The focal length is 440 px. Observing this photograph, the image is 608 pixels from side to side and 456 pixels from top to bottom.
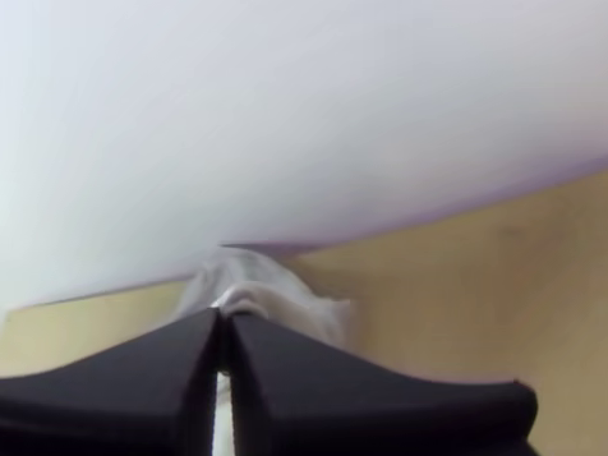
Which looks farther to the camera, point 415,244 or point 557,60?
point 415,244

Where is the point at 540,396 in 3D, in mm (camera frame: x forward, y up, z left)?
(314, -142, -206)

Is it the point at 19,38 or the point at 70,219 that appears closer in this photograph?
the point at 19,38

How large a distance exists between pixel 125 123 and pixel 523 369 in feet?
1.49

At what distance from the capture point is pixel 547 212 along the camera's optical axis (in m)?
0.42

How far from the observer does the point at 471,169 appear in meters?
0.46

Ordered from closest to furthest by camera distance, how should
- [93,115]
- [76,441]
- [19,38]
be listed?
[76,441] → [19,38] → [93,115]

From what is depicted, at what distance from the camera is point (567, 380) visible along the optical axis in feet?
1.02

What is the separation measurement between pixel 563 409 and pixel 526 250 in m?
0.17

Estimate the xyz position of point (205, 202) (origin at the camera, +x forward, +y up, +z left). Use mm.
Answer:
(508, 30, 116)

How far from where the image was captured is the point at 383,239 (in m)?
0.50

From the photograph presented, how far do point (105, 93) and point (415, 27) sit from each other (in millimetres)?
304

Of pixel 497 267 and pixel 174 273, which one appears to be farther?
pixel 174 273

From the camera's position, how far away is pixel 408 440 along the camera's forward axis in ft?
0.13

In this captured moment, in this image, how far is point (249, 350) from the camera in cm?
7.1

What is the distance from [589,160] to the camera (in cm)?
43.5

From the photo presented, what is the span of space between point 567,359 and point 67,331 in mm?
690

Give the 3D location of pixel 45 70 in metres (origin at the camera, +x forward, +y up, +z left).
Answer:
(0.367, 0.160, 0.256)

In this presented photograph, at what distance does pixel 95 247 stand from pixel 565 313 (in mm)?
593

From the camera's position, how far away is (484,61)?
0.36 m

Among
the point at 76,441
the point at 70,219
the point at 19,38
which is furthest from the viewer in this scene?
the point at 70,219

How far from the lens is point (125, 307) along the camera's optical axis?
609 mm

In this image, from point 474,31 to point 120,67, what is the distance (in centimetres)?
32.9
